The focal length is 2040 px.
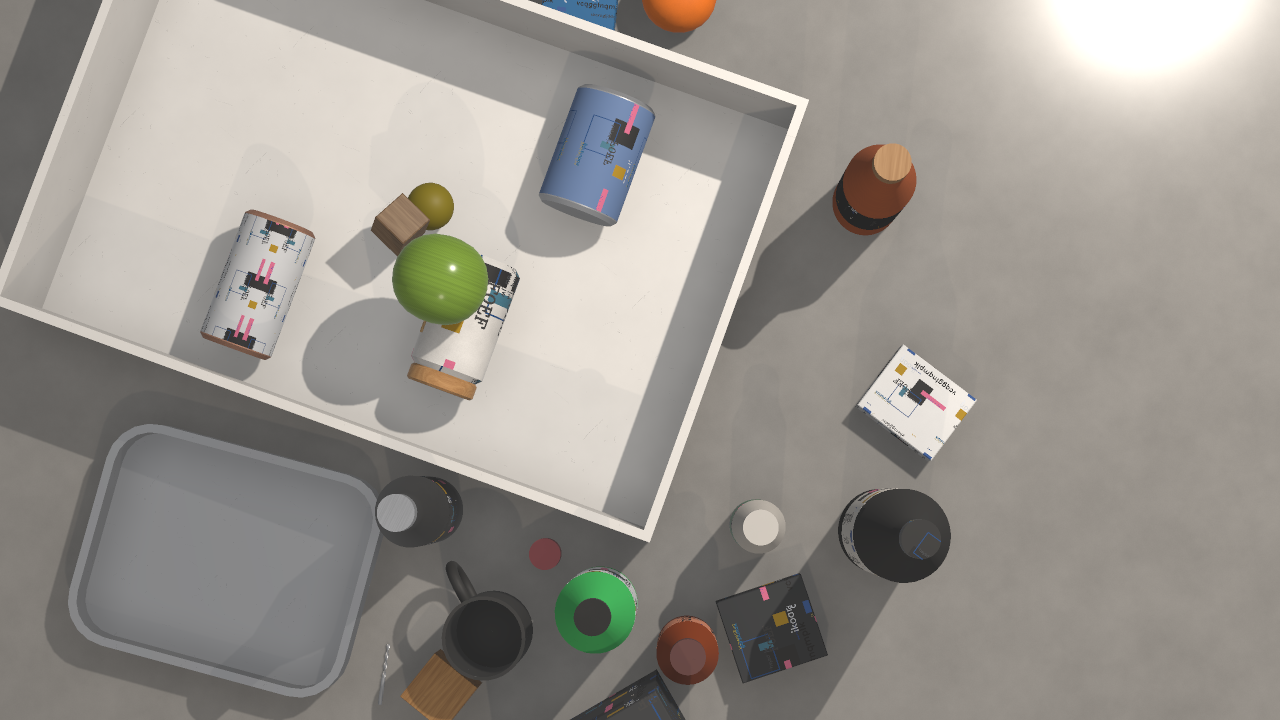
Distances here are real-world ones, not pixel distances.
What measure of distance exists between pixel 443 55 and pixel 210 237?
0.269 m

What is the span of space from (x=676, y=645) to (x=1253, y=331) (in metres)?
0.602

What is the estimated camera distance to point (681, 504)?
72.50 inches

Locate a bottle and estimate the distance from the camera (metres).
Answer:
(596, 610), 1.644 metres

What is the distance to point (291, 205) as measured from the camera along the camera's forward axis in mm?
1861

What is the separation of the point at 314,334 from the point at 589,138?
1.019ft

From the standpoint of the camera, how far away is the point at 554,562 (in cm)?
182.0

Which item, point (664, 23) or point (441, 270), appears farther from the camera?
point (664, 23)

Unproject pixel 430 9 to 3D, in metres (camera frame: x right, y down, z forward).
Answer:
(-0.192, -0.321, 1.871)

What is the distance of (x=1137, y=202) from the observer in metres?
1.853

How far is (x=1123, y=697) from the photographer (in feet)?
5.987

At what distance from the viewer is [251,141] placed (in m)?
1.865

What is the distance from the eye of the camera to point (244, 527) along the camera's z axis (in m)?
1.843

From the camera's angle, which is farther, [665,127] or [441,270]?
[665,127]

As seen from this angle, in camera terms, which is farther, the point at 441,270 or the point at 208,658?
the point at 208,658

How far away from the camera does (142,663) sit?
6.036 feet

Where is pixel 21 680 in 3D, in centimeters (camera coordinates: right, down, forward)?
(-55.7, 28.9, 184.1)

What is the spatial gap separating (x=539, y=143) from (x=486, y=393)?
23.3 cm
